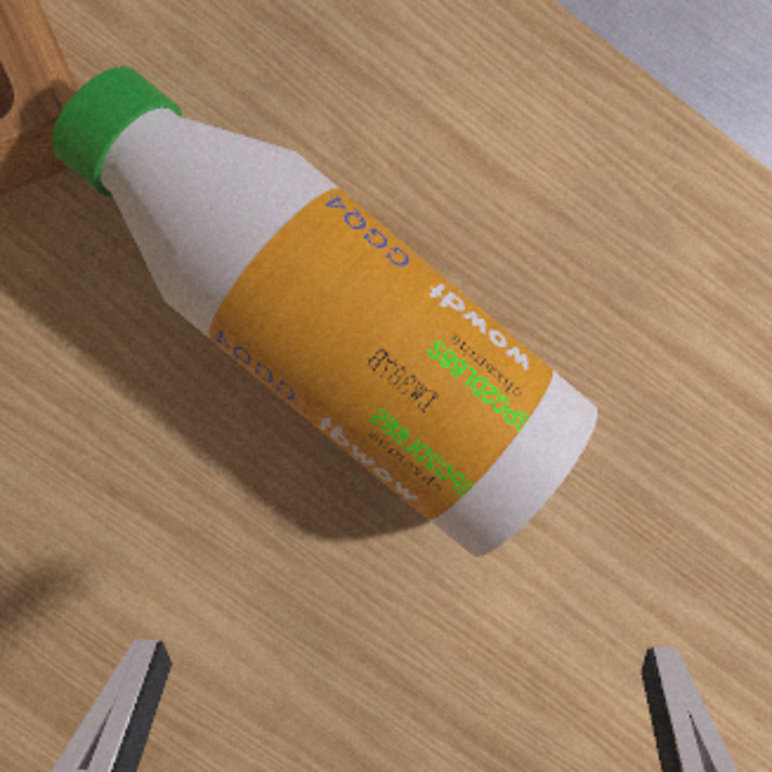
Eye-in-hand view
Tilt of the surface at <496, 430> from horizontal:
5°
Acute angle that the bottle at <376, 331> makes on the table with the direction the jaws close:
39°
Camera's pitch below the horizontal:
89°
